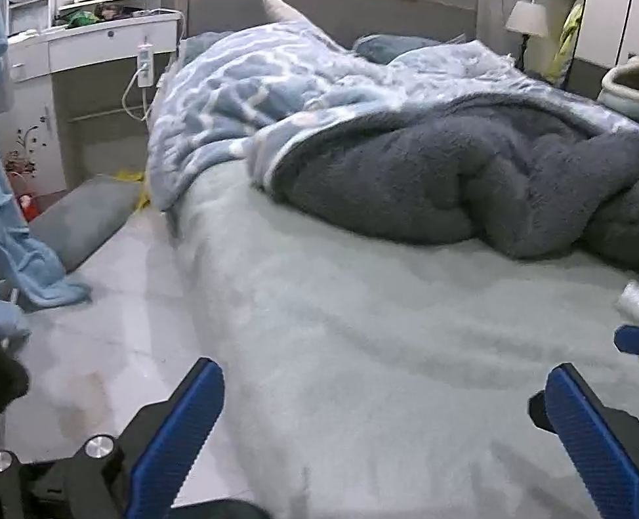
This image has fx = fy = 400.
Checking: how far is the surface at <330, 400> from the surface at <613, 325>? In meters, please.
Estimated: 0.279 m.
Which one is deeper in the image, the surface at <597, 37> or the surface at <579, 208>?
That would be the surface at <597, 37>.
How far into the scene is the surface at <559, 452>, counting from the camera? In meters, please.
0.210 m.
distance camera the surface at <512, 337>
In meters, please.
That's 0.306 m.
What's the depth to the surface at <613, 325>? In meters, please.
I'd estimate 0.311 m.
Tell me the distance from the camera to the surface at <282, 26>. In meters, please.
Estimated at 1.053 m.
